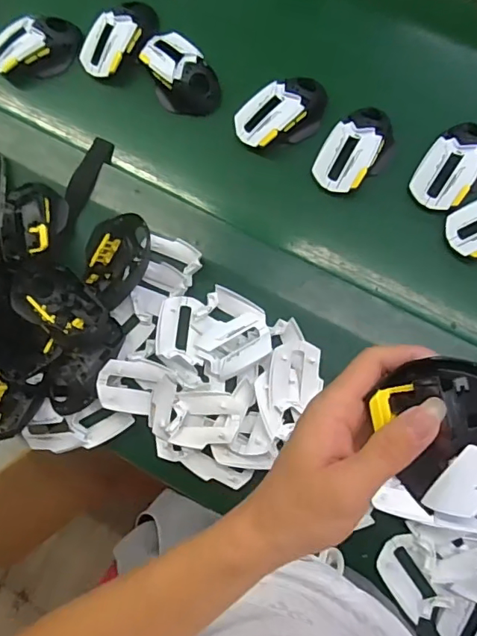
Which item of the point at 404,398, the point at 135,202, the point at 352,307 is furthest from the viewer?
the point at 135,202

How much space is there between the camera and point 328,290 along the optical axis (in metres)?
0.591

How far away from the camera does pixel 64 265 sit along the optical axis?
61.5 cm

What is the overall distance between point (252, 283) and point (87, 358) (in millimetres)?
202

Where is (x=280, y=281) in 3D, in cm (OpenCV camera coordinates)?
(4.9, -4.2, 59.7)

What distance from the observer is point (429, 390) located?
0.859 ft

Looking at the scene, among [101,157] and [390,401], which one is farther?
[101,157]

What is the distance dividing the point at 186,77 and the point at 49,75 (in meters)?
0.190

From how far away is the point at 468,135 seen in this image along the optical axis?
585mm

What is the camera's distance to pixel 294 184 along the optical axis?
0.619 meters

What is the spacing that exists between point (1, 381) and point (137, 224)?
24.2 cm

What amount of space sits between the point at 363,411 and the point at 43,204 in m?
0.474

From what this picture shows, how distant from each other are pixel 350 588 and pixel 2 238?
0.517m

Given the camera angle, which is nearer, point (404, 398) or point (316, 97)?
point (404, 398)

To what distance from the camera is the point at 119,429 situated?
1.943 ft

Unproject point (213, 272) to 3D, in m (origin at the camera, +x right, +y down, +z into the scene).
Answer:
(-0.028, -0.052, 0.596)

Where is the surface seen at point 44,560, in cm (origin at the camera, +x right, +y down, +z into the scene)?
(-48.3, 60.3, 128.3)

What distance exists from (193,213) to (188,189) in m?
0.037

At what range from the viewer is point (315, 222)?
0.617 metres

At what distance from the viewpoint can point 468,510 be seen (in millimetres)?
253

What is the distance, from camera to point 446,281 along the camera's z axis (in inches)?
23.21

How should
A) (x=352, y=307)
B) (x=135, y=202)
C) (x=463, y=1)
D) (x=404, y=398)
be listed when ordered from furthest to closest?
1. (x=463, y=1)
2. (x=135, y=202)
3. (x=352, y=307)
4. (x=404, y=398)
